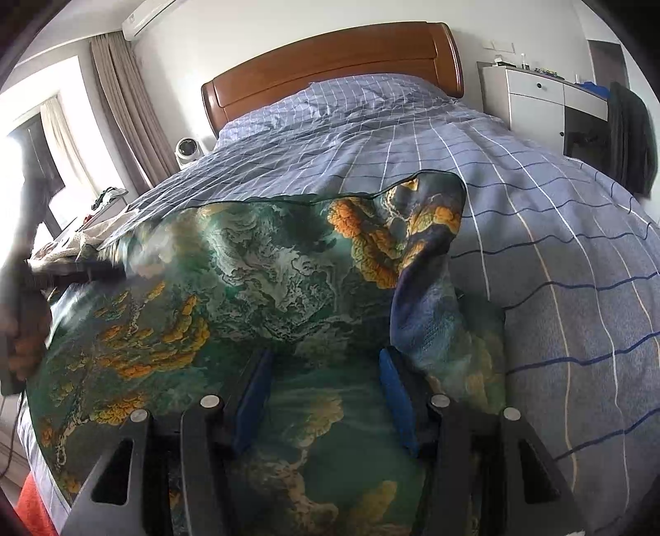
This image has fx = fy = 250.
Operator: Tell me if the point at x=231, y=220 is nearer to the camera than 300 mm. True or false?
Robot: true
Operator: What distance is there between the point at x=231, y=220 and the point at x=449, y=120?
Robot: 73.3 cm
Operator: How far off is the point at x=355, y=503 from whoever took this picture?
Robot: 6.2 cm
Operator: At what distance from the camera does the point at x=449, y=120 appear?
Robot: 56.7 cm
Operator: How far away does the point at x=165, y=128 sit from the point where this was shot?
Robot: 178.6 cm
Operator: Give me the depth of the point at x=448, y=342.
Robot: 9.7 cm
